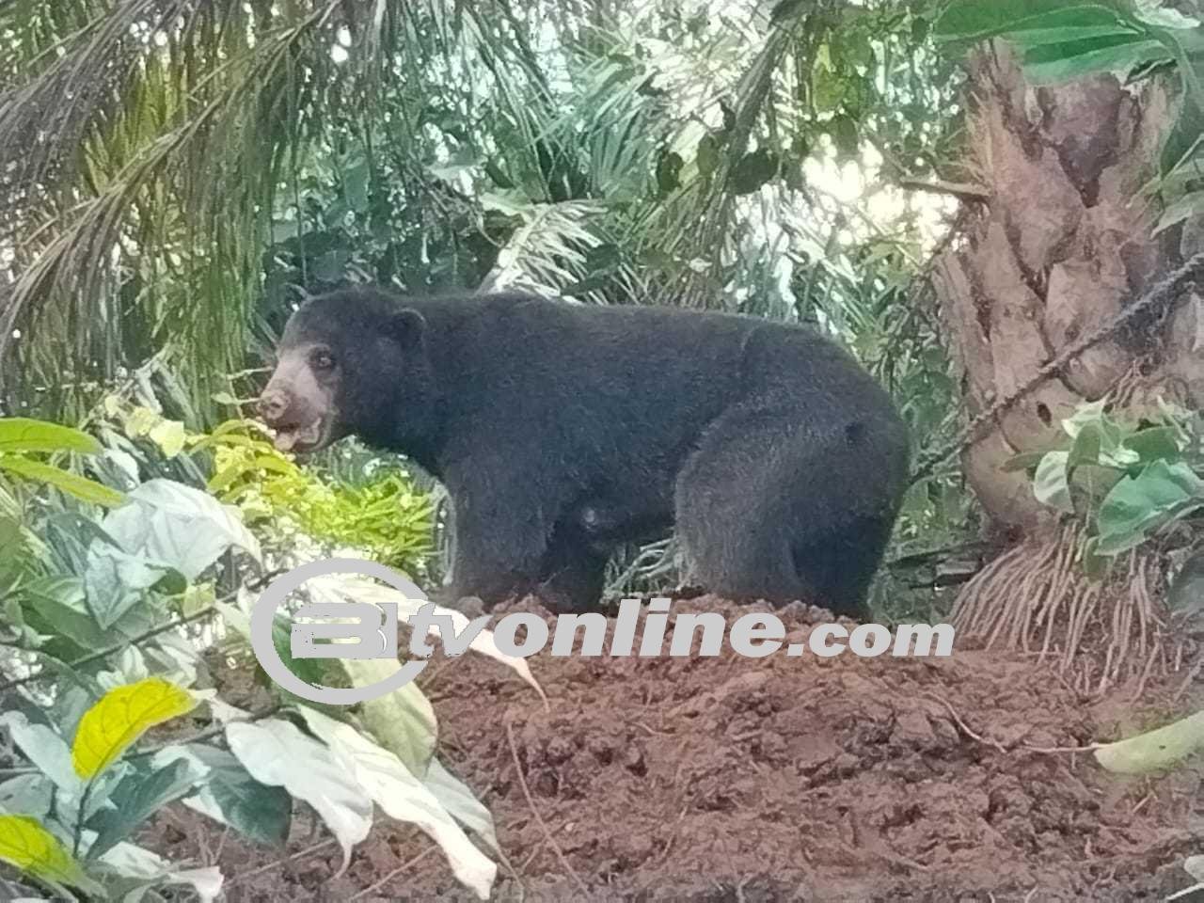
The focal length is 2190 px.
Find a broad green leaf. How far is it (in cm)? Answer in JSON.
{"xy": [179, 527], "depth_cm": 301.9}
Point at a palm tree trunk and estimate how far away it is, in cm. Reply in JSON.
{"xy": [1036, 312], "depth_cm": 394.6}
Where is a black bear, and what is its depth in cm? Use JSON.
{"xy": [610, 437], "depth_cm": 394.8}
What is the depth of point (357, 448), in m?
3.805
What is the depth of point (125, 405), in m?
3.633
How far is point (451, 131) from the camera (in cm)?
379.3
